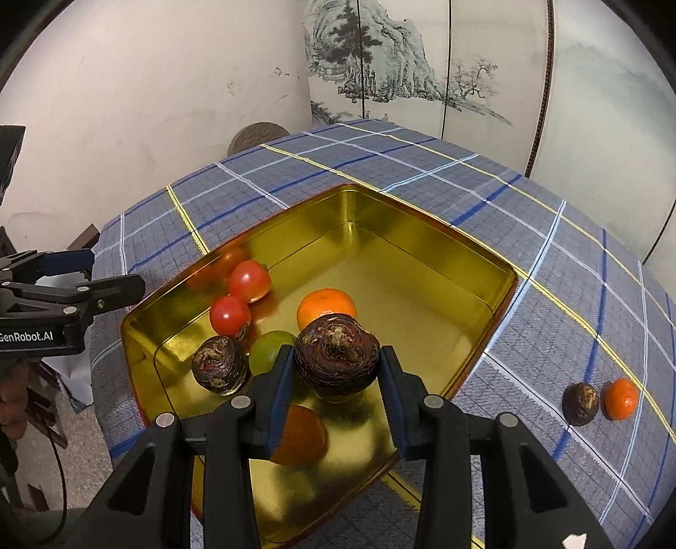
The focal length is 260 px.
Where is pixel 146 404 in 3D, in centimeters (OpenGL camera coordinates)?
(-10.8, -6.7, -10.8)

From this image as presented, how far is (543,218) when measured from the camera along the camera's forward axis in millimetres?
283

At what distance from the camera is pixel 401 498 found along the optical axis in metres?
0.108

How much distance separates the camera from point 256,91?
123.7 centimetres

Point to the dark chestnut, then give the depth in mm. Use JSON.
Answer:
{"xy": [337, 354], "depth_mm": 100}

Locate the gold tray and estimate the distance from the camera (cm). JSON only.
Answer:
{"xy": [427, 220], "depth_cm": 19.8}

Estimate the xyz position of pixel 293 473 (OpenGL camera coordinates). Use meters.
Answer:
(-0.025, -0.109, -0.121)

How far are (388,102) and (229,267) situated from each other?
1.280 m

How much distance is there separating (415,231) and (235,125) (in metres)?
1.610

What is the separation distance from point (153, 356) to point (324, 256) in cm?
17.6

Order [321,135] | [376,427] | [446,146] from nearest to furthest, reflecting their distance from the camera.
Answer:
[376,427] < [446,146] < [321,135]

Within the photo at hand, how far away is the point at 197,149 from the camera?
49.52 inches

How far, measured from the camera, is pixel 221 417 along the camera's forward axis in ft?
0.215

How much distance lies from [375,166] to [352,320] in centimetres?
33.5

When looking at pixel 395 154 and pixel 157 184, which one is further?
pixel 157 184

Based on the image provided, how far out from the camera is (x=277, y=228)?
8.23 inches

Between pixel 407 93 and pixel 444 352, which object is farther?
pixel 407 93

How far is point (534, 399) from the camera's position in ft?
0.440

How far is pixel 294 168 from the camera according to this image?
15.05 inches
